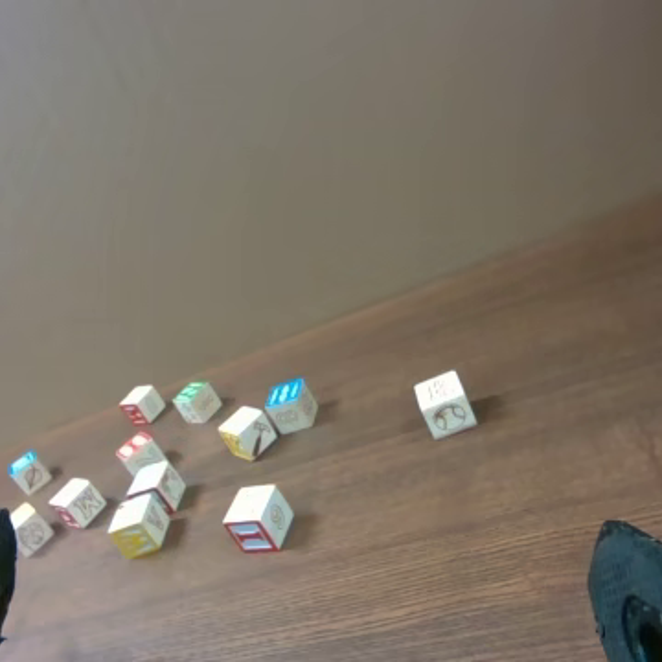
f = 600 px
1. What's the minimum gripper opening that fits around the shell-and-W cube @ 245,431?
38 mm
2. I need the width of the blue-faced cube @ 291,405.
35 mm
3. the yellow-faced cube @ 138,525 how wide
41 mm
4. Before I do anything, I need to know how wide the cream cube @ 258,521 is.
40 mm
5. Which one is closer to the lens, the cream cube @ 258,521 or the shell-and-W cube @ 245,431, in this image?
the cream cube
